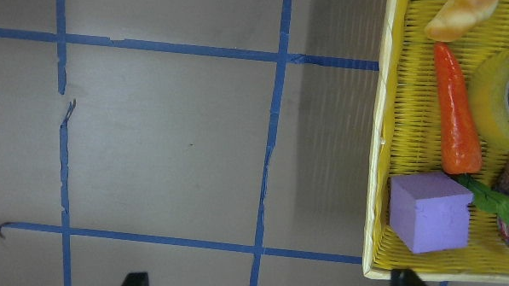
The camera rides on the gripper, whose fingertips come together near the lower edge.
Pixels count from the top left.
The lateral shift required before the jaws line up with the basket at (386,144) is 14.1 centimetres to the right.
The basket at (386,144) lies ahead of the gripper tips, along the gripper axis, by 25.0 centimetres.
